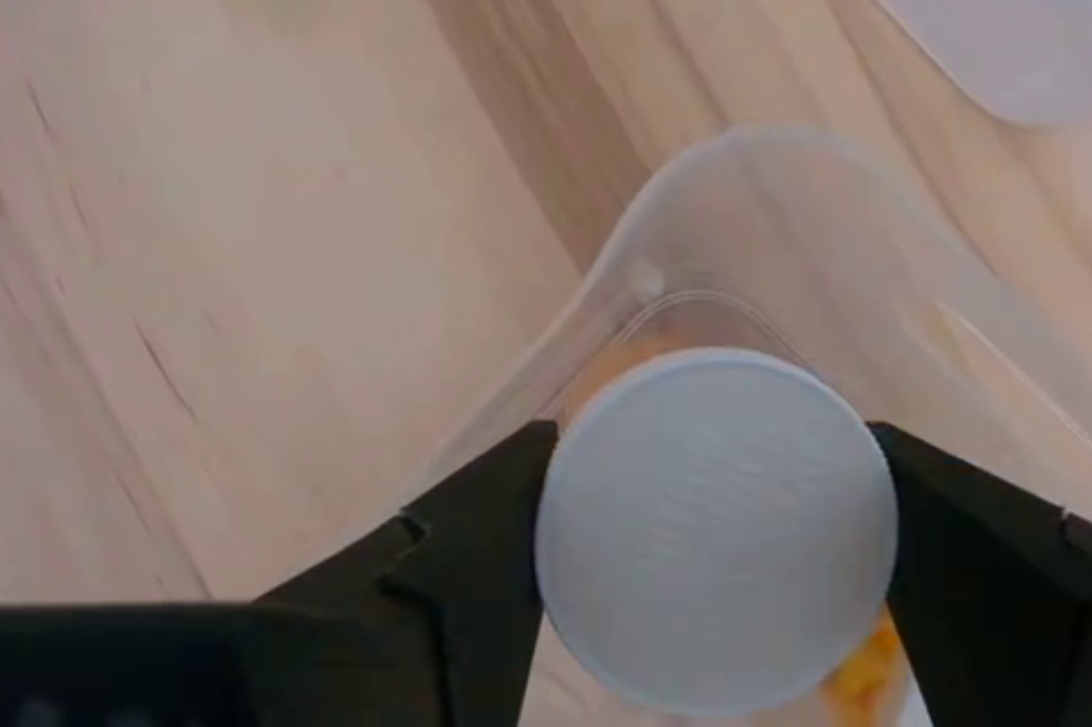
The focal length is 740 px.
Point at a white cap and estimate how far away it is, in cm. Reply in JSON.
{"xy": [721, 512], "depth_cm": 8.4}
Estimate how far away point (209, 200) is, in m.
0.175
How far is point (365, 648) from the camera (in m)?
0.047
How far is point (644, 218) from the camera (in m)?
0.181
